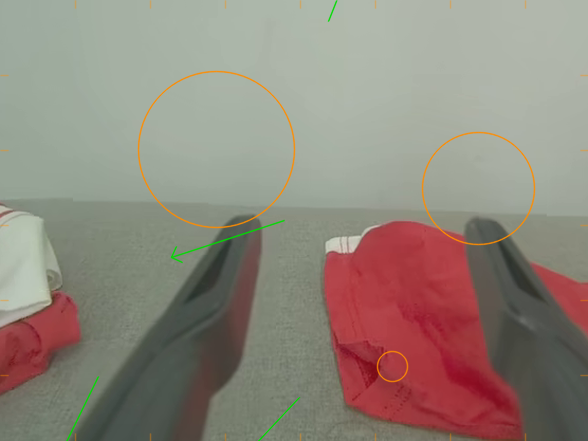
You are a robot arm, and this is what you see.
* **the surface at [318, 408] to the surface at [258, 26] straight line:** 43.9 centimeters.
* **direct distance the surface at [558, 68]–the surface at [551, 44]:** 3.0 centimeters.
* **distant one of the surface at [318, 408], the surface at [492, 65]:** The surface at [492, 65].
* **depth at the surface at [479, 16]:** 55.9 centimeters.
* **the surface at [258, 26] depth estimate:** 56.7 centimeters.
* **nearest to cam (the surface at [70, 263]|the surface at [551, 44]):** The surface at [70, 263].
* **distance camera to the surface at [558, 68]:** 58.2 centimeters.
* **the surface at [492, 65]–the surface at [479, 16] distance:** 5.8 centimeters.
